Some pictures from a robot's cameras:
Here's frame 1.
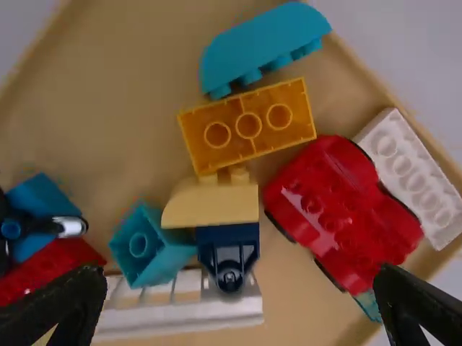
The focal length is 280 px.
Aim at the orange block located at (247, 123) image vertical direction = Up
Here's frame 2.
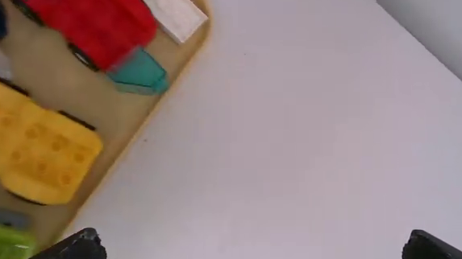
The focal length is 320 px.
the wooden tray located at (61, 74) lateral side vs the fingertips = Left
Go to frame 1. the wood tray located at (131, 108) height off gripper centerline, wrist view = Up 3.8 centimeters
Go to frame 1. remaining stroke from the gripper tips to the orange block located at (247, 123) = 7.2 centimeters
